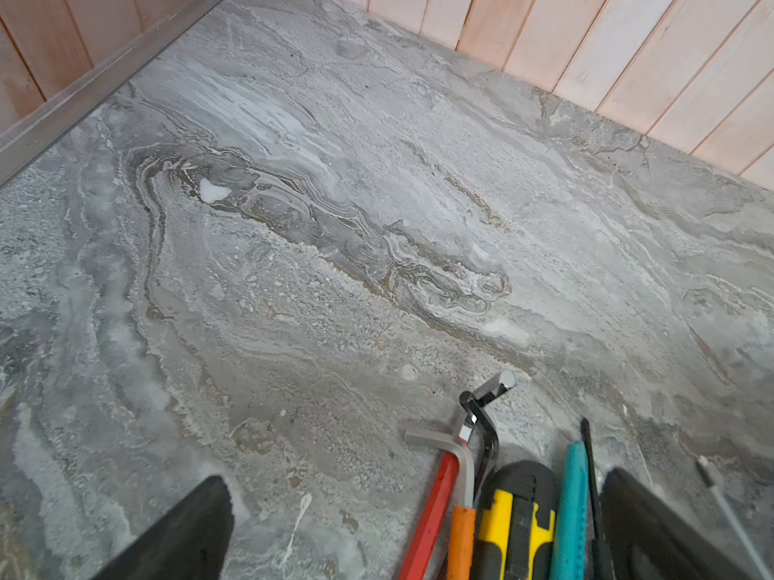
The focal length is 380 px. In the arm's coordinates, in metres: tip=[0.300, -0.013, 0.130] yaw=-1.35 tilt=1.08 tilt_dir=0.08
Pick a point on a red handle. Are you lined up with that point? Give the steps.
Red handle: pixel (415, 563)
Going straight down, the gripper lands at: (349, 525)
Offset right in the image ≈ 0.034 m
Offset up in the image ≈ -0.015 m
Image right, in the arm's axes = (cos(yaw), sin(yaw)) = (cos(-1.35), sin(-1.35)) = (0.219, -0.976)
Image up, in the arm's axes = (-sin(yaw), cos(yaw)) = (0.976, 0.219)
Move = offset right · image right + offset up · image up = 0.034 · (0.219, -0.976) + (-0.015) · (0.976, 0.219) = (-0.007, -0.036) m
Goal = tip + move = (0.300, -0.013) + (-0.007, -0.036) = (0.293, -0.049) m
Distance to move = √((-0.007)² + (-0.036)²) = 0.037 m
Lined up (within 0.02 m)? 0.037 ≥ 0.02, so no
